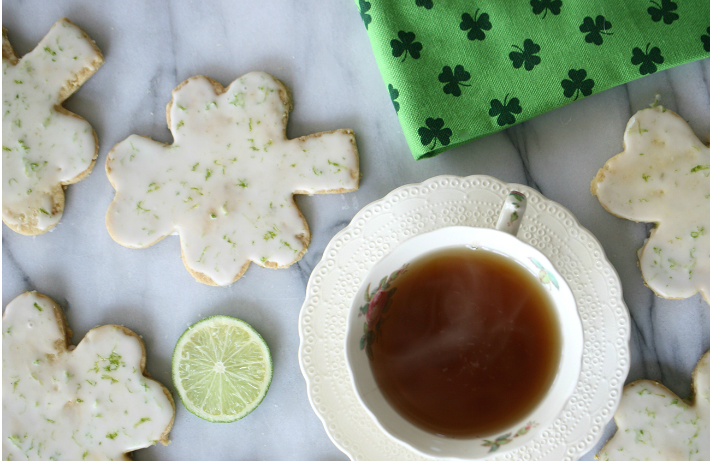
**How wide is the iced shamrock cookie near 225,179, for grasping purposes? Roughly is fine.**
~91 mm

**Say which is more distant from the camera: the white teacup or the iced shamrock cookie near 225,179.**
The iced shamrock cookie

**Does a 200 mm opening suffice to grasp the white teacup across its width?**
Yes

